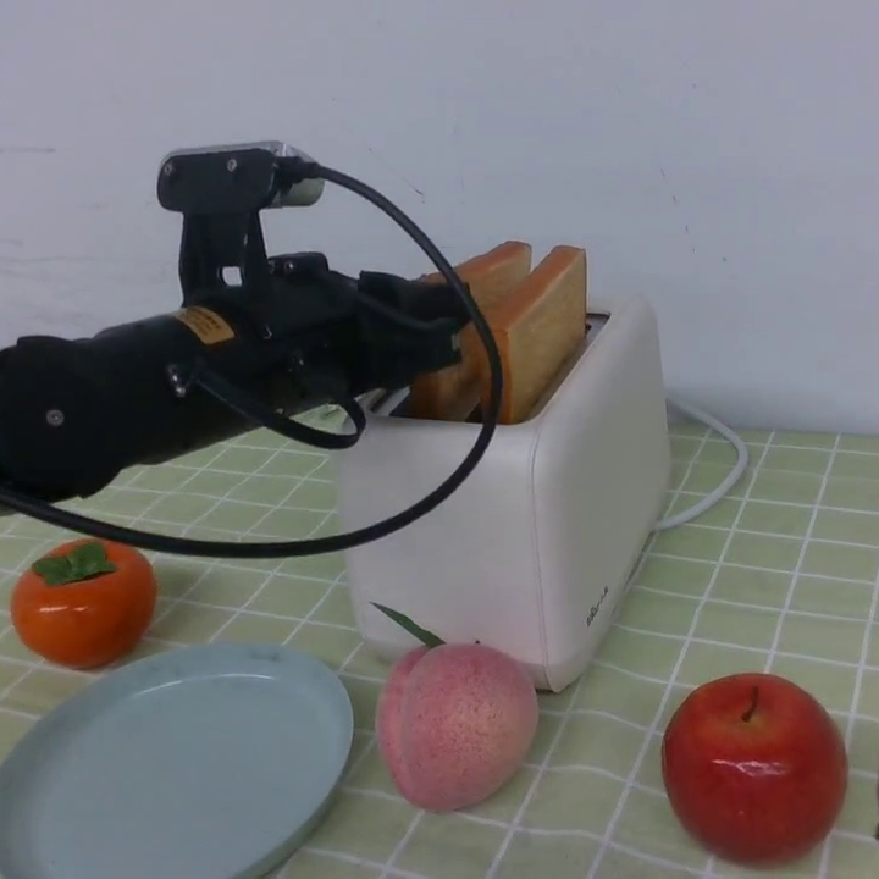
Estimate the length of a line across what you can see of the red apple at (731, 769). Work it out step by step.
True size ≈ 7.8 cm
Opposite edges: (662, 769), (846, 769)
Size in the image = 846 - 662 = 184 px
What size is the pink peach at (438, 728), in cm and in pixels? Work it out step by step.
True size ≈ 7.8 cm
Opposite edges: (377, 738), (539, 713)
Size in the image = sqrt((539 - 377)^2 + (738 - 713)^2) = 164 px
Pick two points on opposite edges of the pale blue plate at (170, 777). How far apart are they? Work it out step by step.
True size ≈ 18.7 cm
Opposite edges: (4, 761), (347, 761)
Size in the image = 347 - 4 = 343 px
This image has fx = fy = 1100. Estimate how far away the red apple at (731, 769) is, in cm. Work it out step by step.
Depth = focal length * true size / size in the image = 1100 * 7.8 / 184 = 46.6 cm
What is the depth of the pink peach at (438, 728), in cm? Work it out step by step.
Depth = focal length * true size / size in the image = 1100 * 7.8 / 164 = 52.3 cm
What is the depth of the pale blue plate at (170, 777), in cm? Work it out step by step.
Depth = focal length * true size / size in the image = 1100 * 18.7 / 343 = 60.0 cm
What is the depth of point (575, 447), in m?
0.546
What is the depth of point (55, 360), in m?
0.402
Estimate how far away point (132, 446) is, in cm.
42.3
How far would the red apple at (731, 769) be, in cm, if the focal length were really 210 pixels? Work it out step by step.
Depth = focal length * true size / size in the image = 210 * 7.8 / 184 = 8.9 cm
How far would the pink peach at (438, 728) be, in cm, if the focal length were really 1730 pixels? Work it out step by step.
Depth = focal length * true size / size in the image = 1730 * 7.8 / 164 = 82.3 cm
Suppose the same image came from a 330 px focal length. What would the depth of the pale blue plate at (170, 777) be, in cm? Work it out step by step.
Depth = focal length * true size / size in the image = 330 * 18.7 / 343 = 18.0 cm
